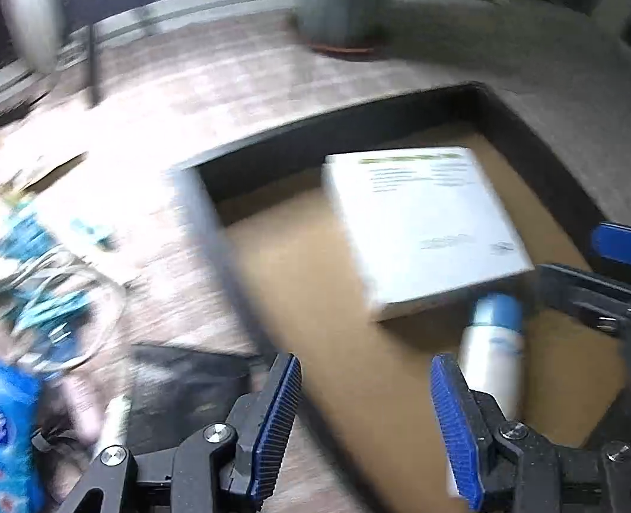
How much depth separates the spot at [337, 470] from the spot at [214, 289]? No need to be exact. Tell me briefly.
Estimated 7 cm.
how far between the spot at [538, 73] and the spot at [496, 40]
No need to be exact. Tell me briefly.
About 9 cm apart.
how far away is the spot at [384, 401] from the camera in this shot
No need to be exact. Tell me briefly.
About 22 cm.
